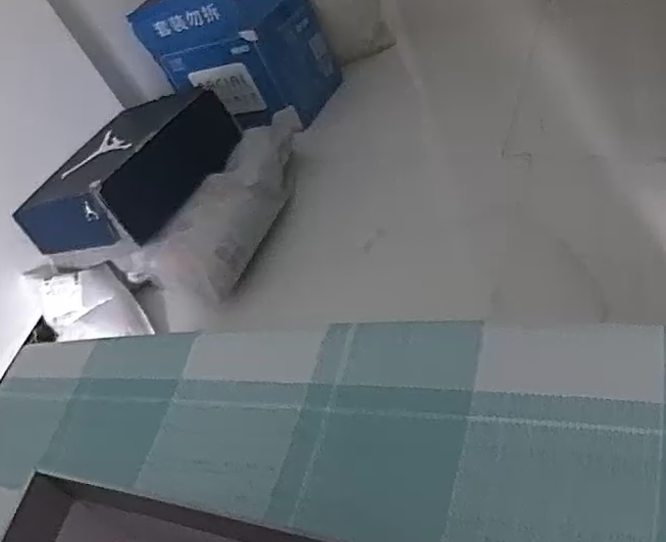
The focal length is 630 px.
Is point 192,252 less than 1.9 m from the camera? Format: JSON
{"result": true}
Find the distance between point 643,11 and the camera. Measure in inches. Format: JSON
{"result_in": 53.3}
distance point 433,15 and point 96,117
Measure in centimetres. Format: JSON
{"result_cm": 93.5}
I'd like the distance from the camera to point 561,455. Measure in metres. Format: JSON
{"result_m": 0.203}
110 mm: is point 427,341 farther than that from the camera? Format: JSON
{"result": true}
